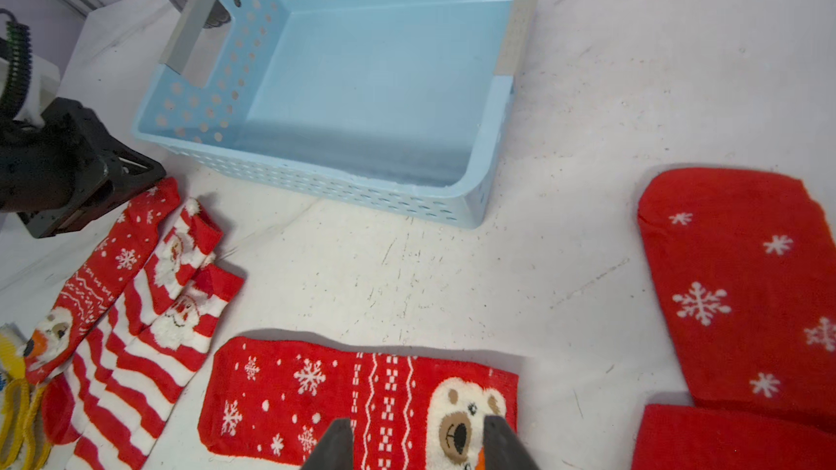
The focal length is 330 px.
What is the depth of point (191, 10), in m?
0.296
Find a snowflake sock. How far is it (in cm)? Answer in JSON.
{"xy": [776, 324], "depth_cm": 17.1}
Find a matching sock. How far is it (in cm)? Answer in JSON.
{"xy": [98, 282], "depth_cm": 35.2}
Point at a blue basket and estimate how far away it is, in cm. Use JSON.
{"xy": [356, 96], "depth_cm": 31.1}
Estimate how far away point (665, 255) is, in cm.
19.6
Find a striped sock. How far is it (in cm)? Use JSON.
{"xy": [160, 357], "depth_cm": 29.5}
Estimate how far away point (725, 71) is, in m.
0.217
